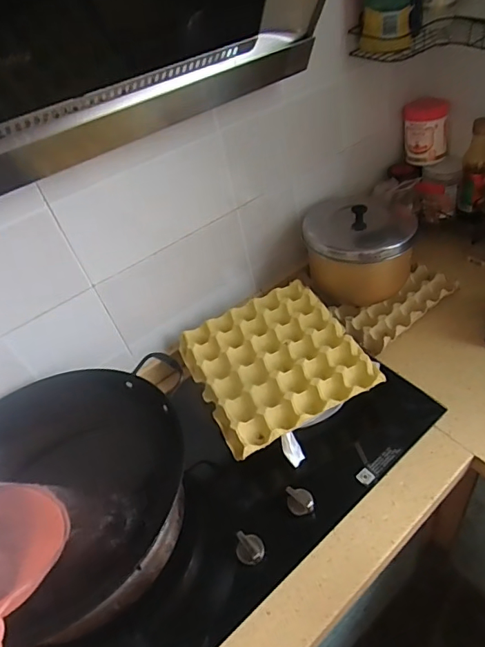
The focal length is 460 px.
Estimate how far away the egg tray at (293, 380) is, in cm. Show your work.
Edges: (204, 399), (341, 323)
Actual span ≈ 28.6 cm
Apparent span = sqrt((341 - 204)^2 + (399 - 323)^2) = 157 px
Distance = focal length * actual span / apparent span = 460 * 28.6 / 157 = 83.8 cm
